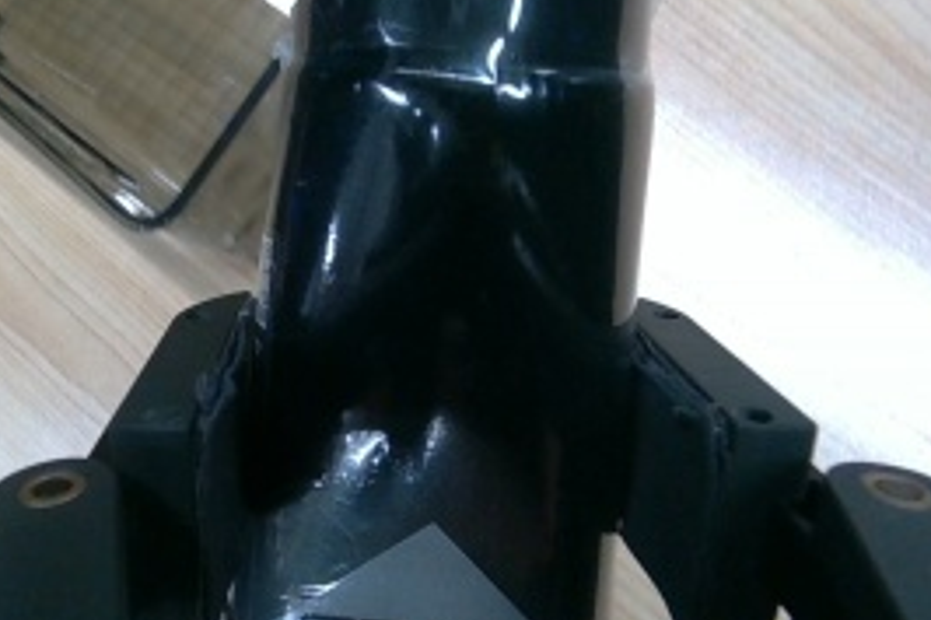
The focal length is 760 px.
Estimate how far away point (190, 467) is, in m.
0.070
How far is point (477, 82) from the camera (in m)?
0.073
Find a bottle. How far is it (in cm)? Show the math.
Location: (435, 474)
Edges: (263, 294), (626, 323)
Apparent size = sqrt((626 - 263)^2 + (323 - 294)^2) = 364 px
Actual size: about 3.9 cm
Depth = focal length * actual size / apparent size = 760 * 3.9 / 364 = 8.1 cm
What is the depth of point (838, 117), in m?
0.209
